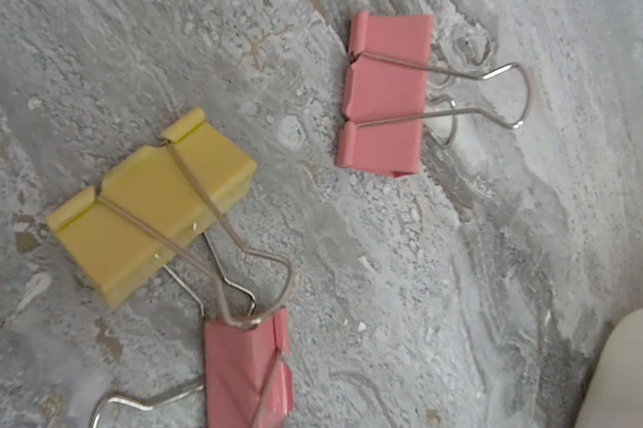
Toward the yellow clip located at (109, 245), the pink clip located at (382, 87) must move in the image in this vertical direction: down.
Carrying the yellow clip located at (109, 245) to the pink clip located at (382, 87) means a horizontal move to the right in the frame.
